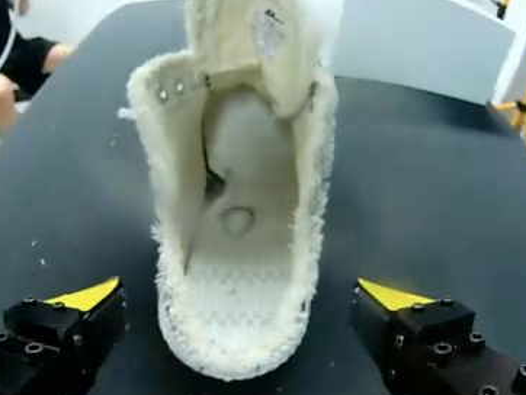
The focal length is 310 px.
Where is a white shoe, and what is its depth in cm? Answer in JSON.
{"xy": [239, 198], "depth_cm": 20.4}
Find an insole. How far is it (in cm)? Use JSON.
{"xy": [239, 263], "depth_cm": 17.0}
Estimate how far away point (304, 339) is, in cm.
14.8
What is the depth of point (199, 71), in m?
0.177
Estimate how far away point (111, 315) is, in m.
0.091
